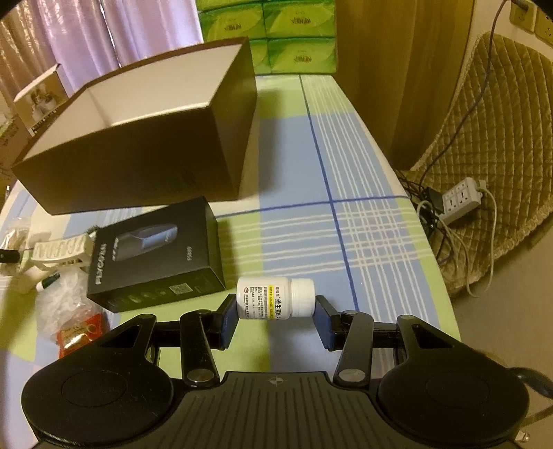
| camera-nearest of the red packet at (78,336) and the small white pill bottle at (274,298) | small white pill bottle |
| point (303,17) z-depth (centimeters) | 33.6 |
| far object point (213,224) vs point (416,95) | point (416,95) |
| the black product box at (155,248) camera distance (centimeters) | 20.2 |
| depth at the white comb at (58,250) (centimeters) | 21.5 |
| 3D distance between the white comb at (58,250) and the small white pill bottle at (274,298) (centimeters) | 25.7 |
| sensor-to-point (248,174) distance (centimeters) | 29.7 |
| nearer item, point (335,395) vs point (181,120) | point (335,395) |
